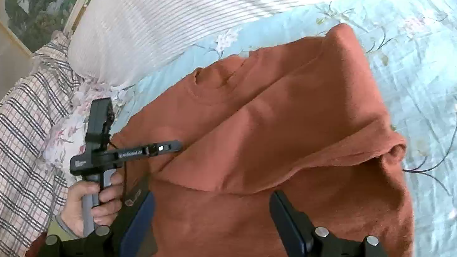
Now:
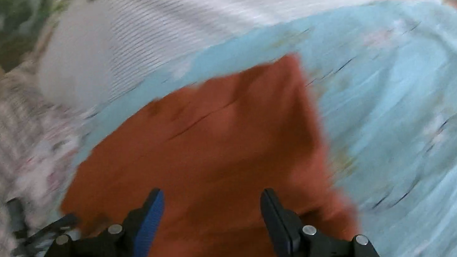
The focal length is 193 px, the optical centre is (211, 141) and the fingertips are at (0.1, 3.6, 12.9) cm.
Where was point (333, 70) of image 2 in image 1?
[374, 47]
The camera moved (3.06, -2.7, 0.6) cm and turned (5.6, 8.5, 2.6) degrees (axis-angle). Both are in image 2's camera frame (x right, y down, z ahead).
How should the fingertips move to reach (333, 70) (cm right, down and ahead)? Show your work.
In image 1: (374, 47)
Lens distortion: too large to triangulate
Estimated depth ≈ 20.7 cm
Right of the camera ≈ 16.3 cm
Down from the camera ≈ -9.5 cm
Offset = (right, down, depth) - fingertips = (16.3, -9.5, 20.7) - (0.1, 3.6, 12.9) = (16.2, -13.1, 7.8) cm
Between the fingers? no
